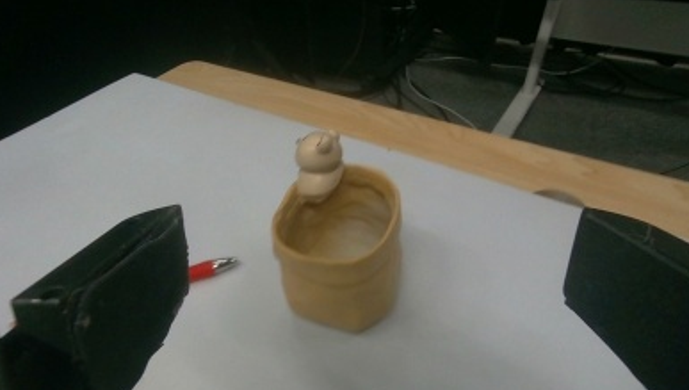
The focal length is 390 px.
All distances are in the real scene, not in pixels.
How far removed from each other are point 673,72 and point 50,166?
2.203 m

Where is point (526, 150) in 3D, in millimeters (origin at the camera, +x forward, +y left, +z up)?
(393, -182, 45)

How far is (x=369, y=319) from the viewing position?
22.7 cm

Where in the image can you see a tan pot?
(340, 260)

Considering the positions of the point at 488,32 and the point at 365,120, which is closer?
the point at 365,120

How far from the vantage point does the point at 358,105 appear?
47.2 cm

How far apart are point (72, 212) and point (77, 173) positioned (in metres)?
0.060

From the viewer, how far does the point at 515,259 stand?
272 mm

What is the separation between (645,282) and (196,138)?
406mm

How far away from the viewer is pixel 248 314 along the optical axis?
0.825 feet

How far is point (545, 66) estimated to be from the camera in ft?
5.781

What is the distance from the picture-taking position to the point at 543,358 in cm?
22.1

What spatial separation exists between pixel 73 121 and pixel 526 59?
1.925 m

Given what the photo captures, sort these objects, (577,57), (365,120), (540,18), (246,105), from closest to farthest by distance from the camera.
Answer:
(365,120), (246,105), (540,18), (577,57)

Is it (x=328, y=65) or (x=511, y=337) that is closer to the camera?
(x=511, y=337)

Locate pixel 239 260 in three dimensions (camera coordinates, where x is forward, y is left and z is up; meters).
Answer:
(0.284, 0.078, -0.049)

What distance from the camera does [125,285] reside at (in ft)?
0.206

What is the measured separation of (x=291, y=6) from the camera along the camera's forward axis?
59.58 inches
